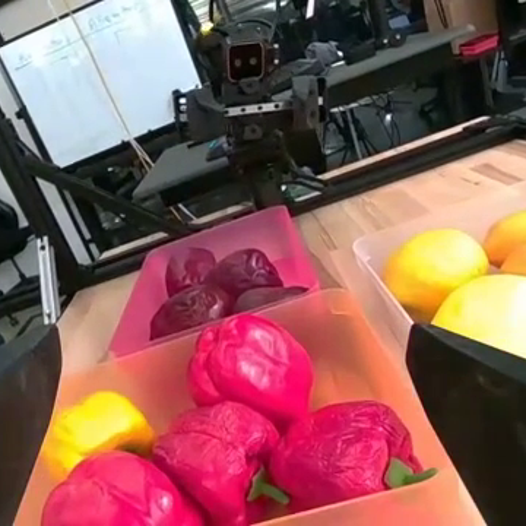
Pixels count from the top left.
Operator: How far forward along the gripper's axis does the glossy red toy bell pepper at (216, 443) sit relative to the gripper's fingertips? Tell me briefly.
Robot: About 11.7 centimeters.
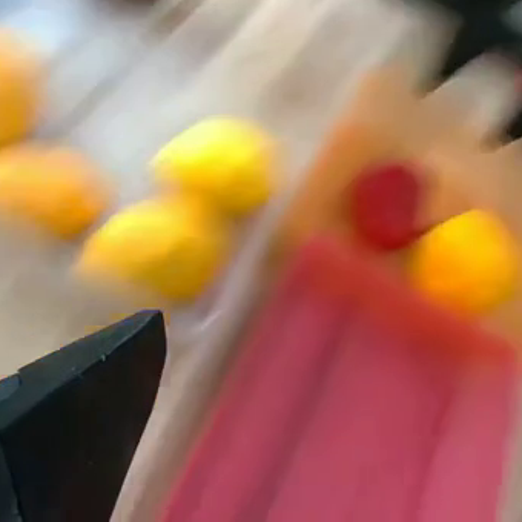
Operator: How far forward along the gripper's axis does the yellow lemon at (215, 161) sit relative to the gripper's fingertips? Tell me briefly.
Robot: About 25.0 centimeters.
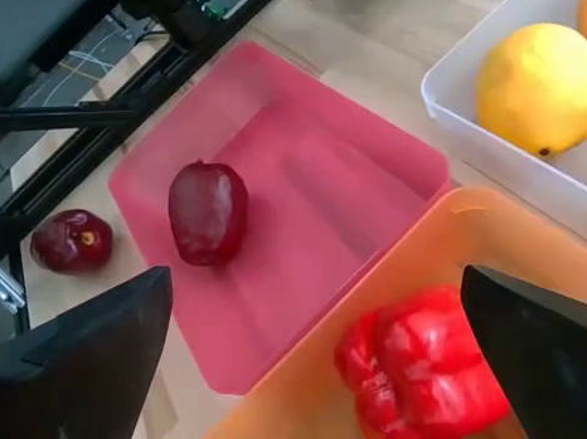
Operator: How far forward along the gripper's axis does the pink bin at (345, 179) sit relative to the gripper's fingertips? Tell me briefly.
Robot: About 22.7 centimeters.
